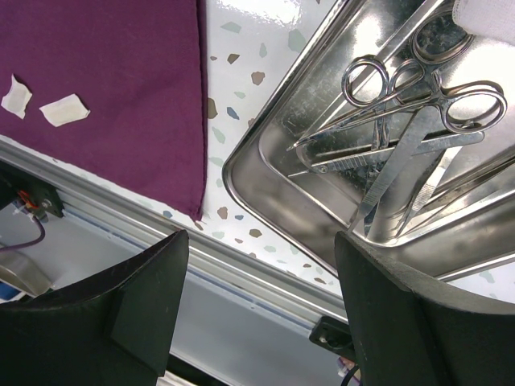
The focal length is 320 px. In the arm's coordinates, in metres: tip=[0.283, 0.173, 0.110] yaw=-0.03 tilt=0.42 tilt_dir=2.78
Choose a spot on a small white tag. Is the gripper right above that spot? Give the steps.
Small white tag: pixel (67, 110)
Where the gripper would land: (318, 134)
Error right in the picture ≈ -0.254 m
Error up in the picture ≈ -0.033 m, after correcting for the viewing angle (in raw pixels, the point is above the landing spot)
Picture right, in the arm's axes = (cos(yaw), sin(yaw)) = (cos(-0.03), sin(-0.03)) = (1.000, -0.030)
Picture up, in the arm's axes = (-sin(yaw), cos(yaw)) = (0.030, 1.000)
Move = error right * picture right + error up * picture up = -0.254 * (1.000, -0.030) + (-0.033) * (0.030, 1.000) = (-0.255, -0.025) m
Target = tip + move = (0.283, 0.173) + (-0.255, -0.025) = (0.028, 0.148) m
Length of the move = sqrt((-0.255)^2 + (-0.025)^2) = 0.256 m
Lined up (within 0.02 m)? 0.256 >= 0.02, so no
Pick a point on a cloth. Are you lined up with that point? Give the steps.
Cloth: pixel (129, 56)
Where the gripper would land: (318, 134)
Error right in the picture ≈ -0.150 m
Error up in the picture ≈ 0.033 m
Picture right, in the arm's axes = (cos(yaw), sin(yaw)) = (cos(-0.03), sin(-0.03)) = (1.000, -0.030)
Picture up, in the arm's axes = (-sin(yaw), cos(yaw)) = (0.030, 1.000)
Move = error right * picture right + error up * picture up = -0.150 * (1.000, -0.030) + 0.033 * (0.030, 1.000) = (-0.149, 0.037) m
Target = tip + move = (0.283, 0.173) + (-0.149, 0.037) = (0.134, 0.210) m
Length of the move = sqrt((-0.149)^2 + 0.037^2) = 0.154 m
Lined up (within 0.02 m)? 0.154 >= 0.02, so no
